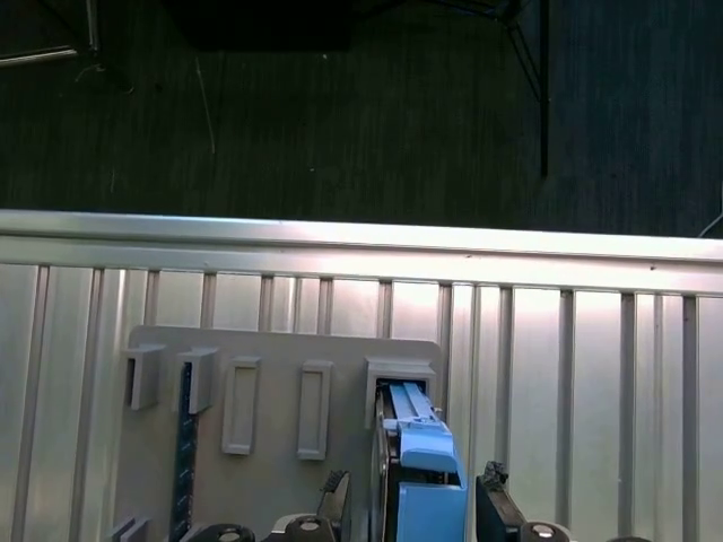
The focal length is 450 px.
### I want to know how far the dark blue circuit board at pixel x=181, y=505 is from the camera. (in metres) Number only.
0.266

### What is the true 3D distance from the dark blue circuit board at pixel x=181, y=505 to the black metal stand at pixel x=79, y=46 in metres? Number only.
1.133

